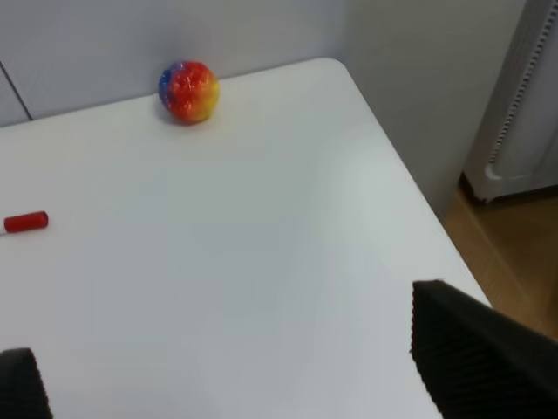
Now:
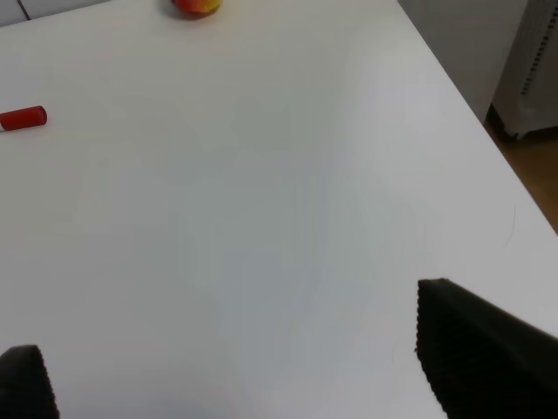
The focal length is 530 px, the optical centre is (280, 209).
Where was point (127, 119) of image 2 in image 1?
[124, 225]
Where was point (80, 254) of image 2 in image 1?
[79, 367]
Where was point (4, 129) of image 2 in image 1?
[7, 232]
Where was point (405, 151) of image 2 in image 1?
[378, 266]
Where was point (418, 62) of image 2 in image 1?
[389, 175]
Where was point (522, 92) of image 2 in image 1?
[490, 162]
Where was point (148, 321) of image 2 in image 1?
out of view
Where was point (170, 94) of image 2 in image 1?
[164, 200]
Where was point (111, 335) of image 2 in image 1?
out of view
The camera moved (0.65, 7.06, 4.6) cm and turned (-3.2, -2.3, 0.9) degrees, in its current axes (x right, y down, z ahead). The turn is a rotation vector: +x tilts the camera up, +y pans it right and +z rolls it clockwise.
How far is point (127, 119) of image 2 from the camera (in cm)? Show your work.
In image 1: (124, 225)
Lens distortion: small
With the camera's turn undone = (124, 225) rotated by (3.2, 2.3, -0.9) degrees = (147, 198)
Shift in y = 198 − 119 = 79 px
Pixels from centre = 198 − 209 = -11 px
Depth = (focal length × move down − pixels from centre × move ahead) / shift = (530 × 7.06 − (-11) × 4.6) / 79 = (3741.8 − (-50.6)) / 79 = 3792.4 / 79 = 48.0 cm
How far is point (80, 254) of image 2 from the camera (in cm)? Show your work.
In image 1: (79, 367)
Lens distortion: small
With the camera's turn undone = (79, 367) rotated by (3.2, 2.3, -0.9) degrees = (108, 336)
Shift in y = 336 − 254 = 82 px
Pixels from centre = 336 − 209 = 127 px
Depth = (focal length × move down − pixels from centre × move ahead) / shift = (530 × 7.06 − 127 × 4.6) / 82 = (3741.8 − 584.2) / 82 = 3157.6 / 82 = 38.5 cm
